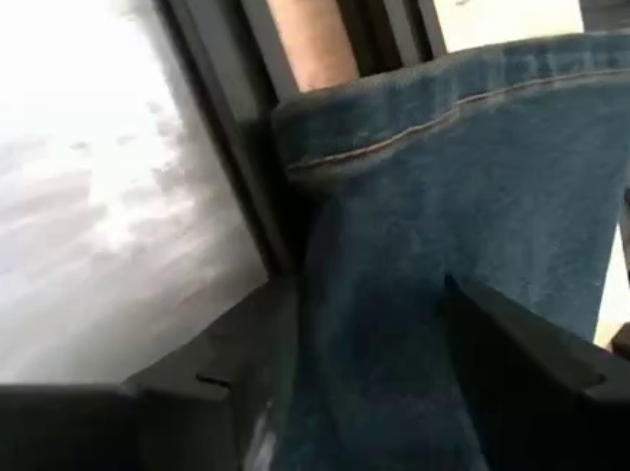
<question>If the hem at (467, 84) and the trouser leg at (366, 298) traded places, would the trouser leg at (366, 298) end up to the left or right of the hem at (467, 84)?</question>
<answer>Right</answer>
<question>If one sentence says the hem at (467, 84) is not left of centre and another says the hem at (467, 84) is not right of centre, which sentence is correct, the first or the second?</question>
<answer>The first</answer>
